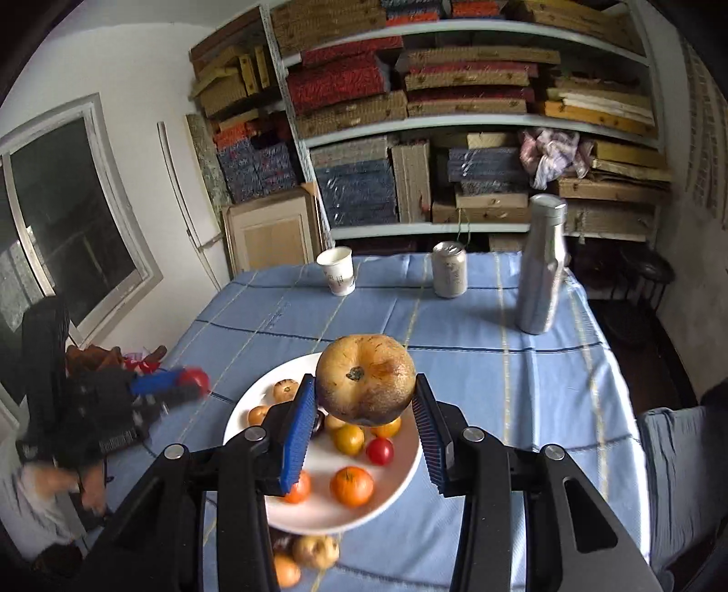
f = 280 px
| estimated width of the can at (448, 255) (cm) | 6.1 |
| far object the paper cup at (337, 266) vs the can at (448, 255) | paper cup |
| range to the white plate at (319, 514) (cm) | 24.1 |
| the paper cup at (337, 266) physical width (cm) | 5.9 |
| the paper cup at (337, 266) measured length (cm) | 10.2 |
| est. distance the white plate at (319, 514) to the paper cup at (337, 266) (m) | 0.433 |
